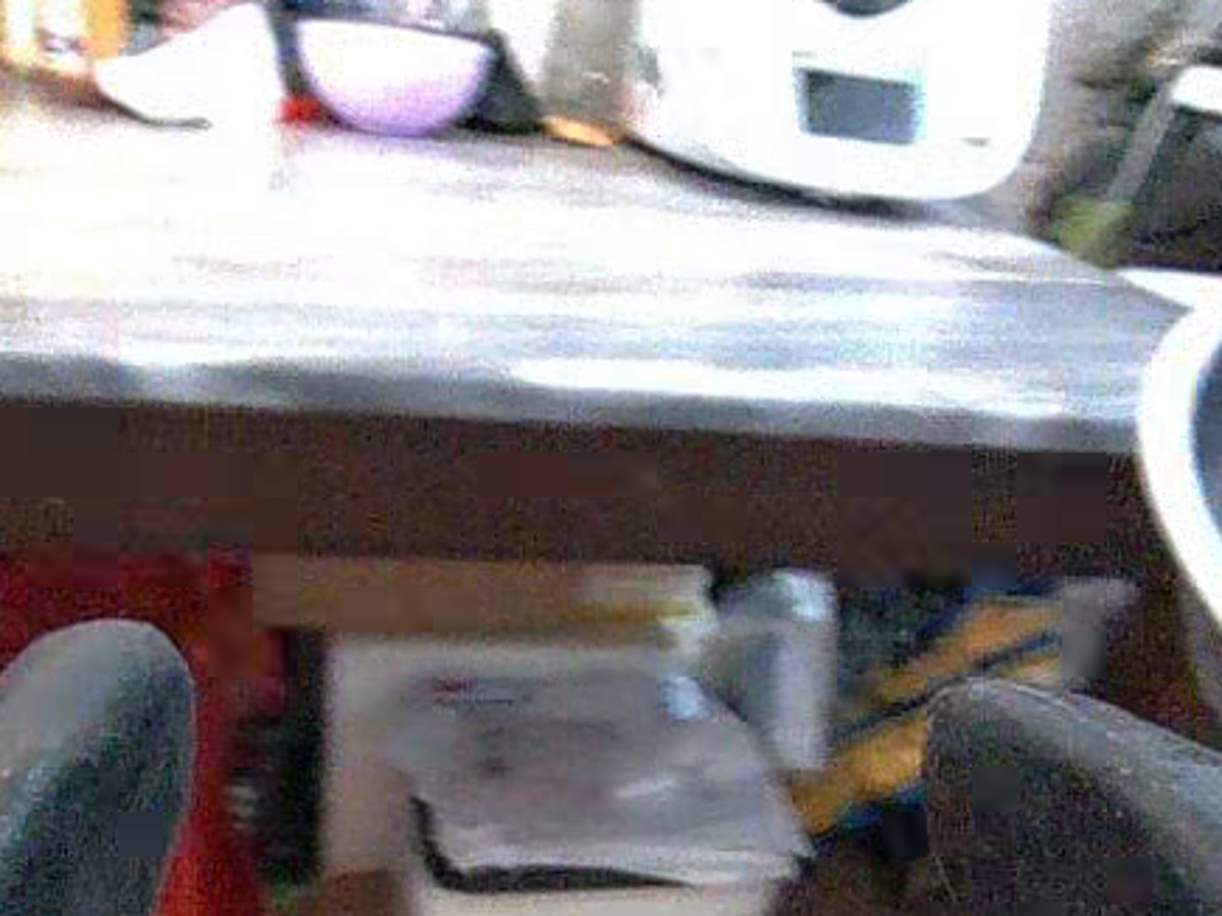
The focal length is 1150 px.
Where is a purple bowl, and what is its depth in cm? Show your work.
Location: (394, 82)
Opposite edges: (304, 69), (483, 93)
Apparent size = sqrt((483 - 304)^2 + (93 - 69)^2) = 181 px
True size: about 13.3 cm
Depth = focal length * true size / apparent size = 1150 * 13.3 / 181 = 84.5 cm
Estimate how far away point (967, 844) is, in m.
0.097
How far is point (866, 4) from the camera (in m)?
0.815
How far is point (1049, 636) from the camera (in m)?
0.912
